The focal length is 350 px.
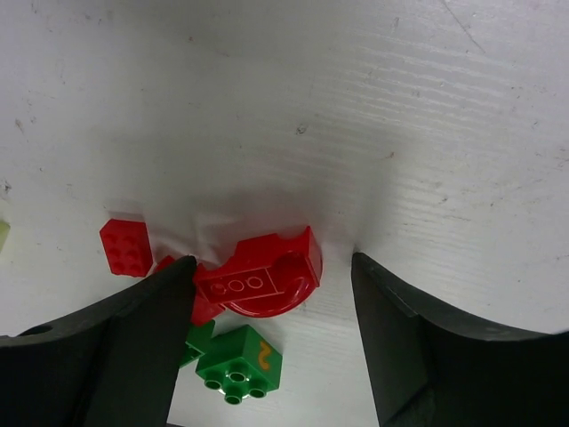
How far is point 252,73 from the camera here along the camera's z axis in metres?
0.111

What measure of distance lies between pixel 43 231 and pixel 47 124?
0.182ft

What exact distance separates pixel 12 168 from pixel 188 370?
0.143 metres

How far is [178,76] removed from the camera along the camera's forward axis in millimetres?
114

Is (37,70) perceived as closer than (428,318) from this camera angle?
No

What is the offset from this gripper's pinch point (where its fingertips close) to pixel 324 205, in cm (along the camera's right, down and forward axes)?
(2.0, -2.3, -1.2)

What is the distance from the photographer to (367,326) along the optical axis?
11.9 cm

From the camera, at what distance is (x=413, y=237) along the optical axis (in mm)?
142

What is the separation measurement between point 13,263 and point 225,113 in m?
0.138

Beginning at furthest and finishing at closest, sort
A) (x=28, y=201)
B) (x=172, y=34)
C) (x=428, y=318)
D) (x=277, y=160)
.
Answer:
(x=28, y=201) > (x=277, y=160) > (x=172, y=34) > (x=428, y=318)

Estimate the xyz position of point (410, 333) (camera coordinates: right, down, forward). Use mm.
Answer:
(28, 26, 79)

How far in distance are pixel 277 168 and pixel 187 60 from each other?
0.047 metres

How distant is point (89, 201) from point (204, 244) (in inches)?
1.99

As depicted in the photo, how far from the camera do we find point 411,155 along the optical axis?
12.2cm

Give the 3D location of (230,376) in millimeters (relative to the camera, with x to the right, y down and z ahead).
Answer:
(-27, 78, 171)

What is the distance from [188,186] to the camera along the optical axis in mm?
138

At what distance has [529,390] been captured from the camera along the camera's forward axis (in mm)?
46

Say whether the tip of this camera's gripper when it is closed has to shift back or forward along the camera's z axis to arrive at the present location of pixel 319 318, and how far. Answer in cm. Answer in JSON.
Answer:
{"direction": "forward", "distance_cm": 2.5}

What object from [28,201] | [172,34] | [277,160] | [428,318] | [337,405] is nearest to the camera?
[428,318]

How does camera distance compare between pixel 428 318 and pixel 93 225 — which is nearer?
pixel 428 318

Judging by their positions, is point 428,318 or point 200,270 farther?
point 200,270

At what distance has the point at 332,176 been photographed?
0.425 feet

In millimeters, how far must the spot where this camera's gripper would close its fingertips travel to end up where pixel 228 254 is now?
21

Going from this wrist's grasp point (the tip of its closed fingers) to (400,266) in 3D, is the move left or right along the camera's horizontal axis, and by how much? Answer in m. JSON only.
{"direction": "right", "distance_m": 0.054}

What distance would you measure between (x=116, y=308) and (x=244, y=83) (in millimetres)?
77

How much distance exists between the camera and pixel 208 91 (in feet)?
0.380

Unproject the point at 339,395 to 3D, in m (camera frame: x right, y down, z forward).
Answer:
(0.032, 0.109, 0.212)
